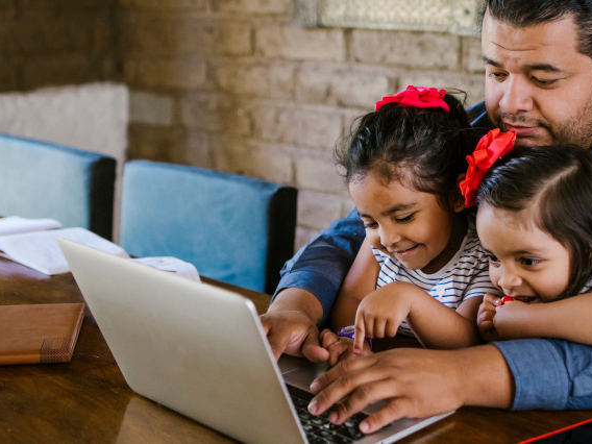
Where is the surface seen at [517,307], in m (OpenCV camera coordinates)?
(0.28, 0.11, 1.03)

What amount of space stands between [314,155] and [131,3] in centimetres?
106

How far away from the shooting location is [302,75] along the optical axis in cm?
280

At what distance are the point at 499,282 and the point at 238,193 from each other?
758 millimetres

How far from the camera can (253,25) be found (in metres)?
2.91

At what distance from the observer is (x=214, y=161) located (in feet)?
10.4

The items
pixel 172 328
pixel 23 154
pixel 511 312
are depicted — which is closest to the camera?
pixel 172 328

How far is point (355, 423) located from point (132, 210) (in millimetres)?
1196

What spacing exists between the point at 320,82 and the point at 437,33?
48cm

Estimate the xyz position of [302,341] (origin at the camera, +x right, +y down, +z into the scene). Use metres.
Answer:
(0.01, 0.17, 1.14)

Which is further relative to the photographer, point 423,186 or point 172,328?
point 423,186

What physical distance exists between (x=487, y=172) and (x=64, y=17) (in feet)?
7.94

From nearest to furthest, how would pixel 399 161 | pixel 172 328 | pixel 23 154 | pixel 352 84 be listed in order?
pixel 172 328
pixel 399 161
pixel 23 154
pixel 352 84

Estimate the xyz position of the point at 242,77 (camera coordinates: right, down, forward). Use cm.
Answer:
(-19, -53, 300)

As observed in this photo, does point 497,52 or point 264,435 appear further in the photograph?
point 497,52

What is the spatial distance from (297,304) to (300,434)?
1.47 ft

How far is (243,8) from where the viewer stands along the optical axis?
9.63 feet

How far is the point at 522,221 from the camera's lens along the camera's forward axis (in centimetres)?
105

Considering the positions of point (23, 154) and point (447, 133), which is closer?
point (447, 133)

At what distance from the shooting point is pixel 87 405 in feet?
3.33

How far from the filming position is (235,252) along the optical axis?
1.75 meters

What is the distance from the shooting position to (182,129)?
3.28 meters

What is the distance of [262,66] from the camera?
2.93m
